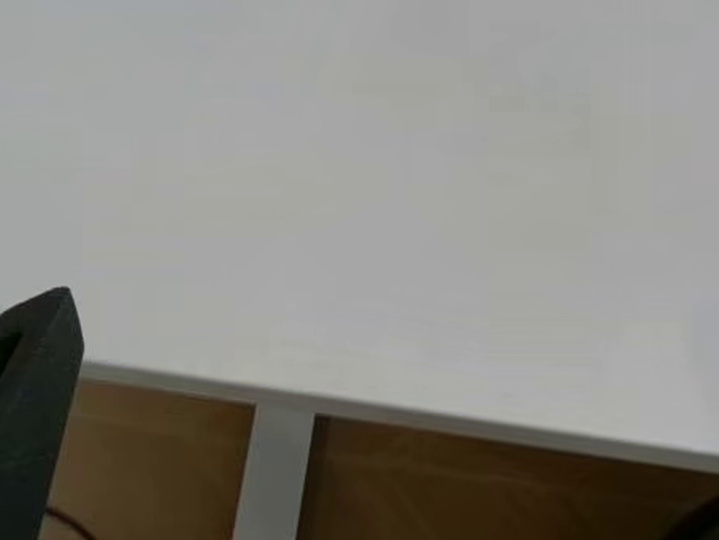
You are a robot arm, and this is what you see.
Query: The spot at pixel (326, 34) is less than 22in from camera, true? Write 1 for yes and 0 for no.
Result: 1
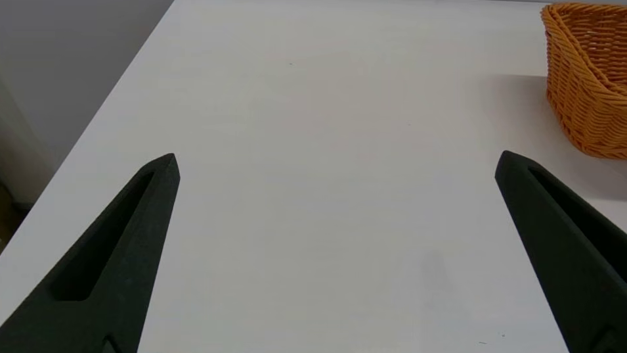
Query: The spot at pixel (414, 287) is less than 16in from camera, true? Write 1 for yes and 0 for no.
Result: 1
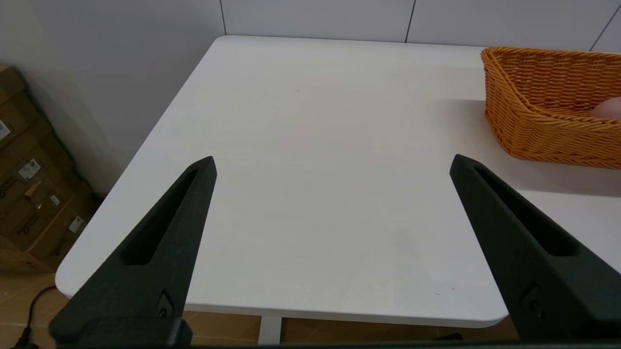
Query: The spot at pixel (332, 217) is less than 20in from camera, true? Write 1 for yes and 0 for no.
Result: 1
